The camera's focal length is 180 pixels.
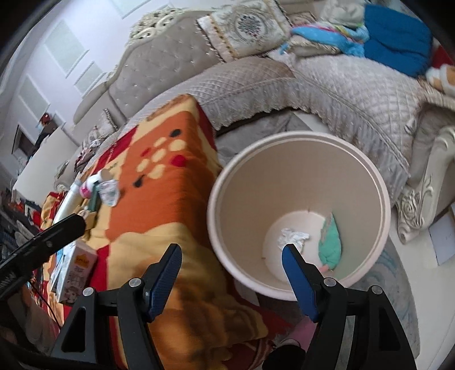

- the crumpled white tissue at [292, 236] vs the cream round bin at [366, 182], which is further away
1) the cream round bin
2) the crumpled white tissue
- 2)
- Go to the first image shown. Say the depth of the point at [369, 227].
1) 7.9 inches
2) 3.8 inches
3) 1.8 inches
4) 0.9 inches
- 1)
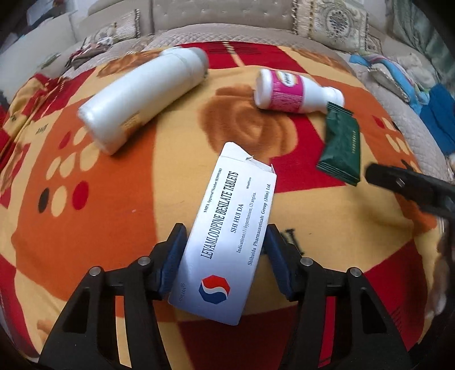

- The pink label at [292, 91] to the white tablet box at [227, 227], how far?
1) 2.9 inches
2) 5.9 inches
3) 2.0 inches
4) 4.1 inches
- 2)
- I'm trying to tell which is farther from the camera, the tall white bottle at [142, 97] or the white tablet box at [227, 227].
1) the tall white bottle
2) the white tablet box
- 1)
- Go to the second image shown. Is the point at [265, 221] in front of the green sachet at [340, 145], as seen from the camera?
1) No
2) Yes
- 2)
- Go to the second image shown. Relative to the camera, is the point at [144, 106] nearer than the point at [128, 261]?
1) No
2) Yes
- 1)
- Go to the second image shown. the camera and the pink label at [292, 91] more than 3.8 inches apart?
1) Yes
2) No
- 1)
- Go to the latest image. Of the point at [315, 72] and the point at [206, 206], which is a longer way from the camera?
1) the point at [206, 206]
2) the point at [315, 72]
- 2)
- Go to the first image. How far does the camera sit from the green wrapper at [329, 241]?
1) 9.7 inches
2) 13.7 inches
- 2)
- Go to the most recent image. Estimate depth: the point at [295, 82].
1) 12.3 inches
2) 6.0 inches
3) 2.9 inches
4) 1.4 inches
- 2)
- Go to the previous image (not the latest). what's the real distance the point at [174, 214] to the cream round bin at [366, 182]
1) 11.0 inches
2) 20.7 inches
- 1)
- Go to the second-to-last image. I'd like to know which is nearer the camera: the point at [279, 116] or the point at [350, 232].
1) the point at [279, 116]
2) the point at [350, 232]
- 2)
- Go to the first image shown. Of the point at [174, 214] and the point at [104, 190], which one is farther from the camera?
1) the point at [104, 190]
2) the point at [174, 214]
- 1)
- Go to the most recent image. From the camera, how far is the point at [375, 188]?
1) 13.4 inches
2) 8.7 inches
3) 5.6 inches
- 3)
